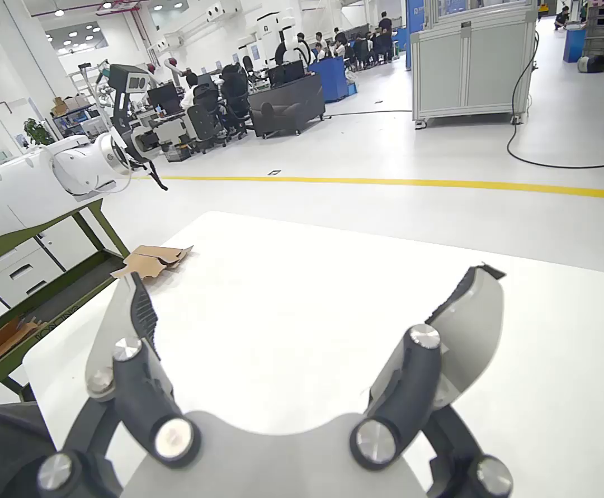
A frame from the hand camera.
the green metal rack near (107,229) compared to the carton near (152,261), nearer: carton
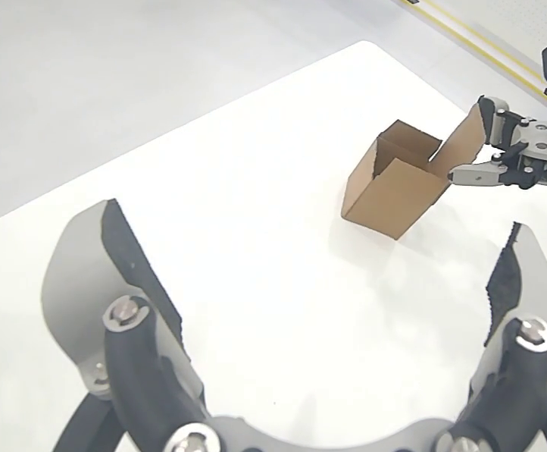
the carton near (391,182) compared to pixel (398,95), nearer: carton near (391,182)
